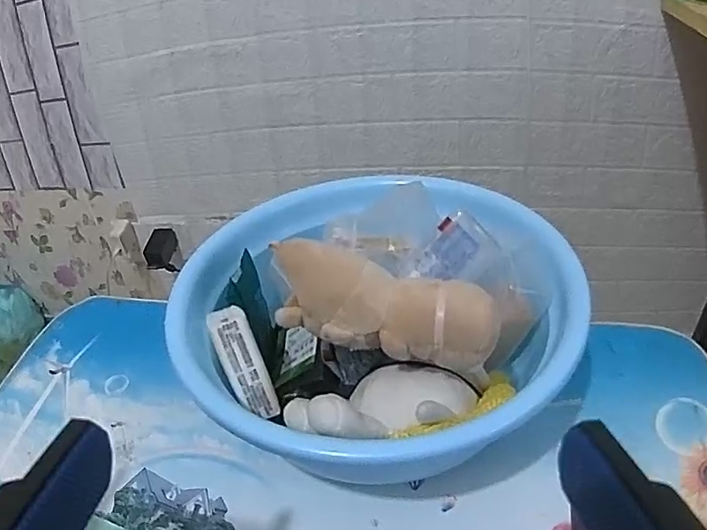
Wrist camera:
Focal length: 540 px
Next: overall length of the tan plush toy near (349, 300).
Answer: 0.110 m
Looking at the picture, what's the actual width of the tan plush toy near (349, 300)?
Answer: 0.038 m
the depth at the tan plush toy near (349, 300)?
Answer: 0.267 m
